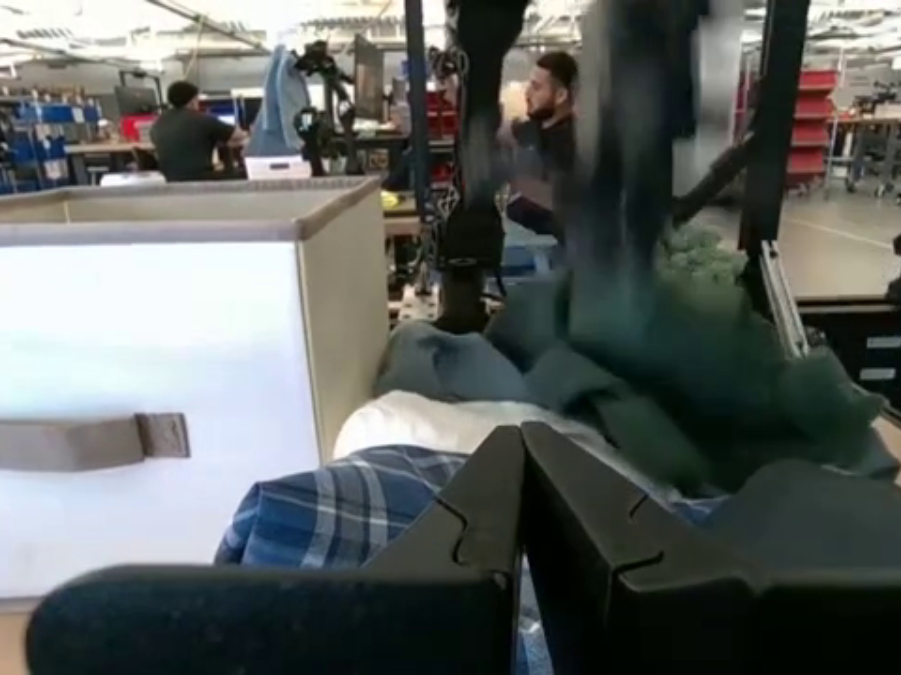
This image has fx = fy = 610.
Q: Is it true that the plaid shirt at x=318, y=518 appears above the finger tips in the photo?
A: nope
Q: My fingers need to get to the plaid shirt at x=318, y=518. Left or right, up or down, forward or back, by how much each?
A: 54mm to the left, 55mm down and 56mm forward
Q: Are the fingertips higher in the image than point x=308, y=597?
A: yep
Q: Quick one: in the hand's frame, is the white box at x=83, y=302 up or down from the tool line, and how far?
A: 26mm down
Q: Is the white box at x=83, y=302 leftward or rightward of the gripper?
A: left
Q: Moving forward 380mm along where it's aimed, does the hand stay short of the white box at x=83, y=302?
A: nope
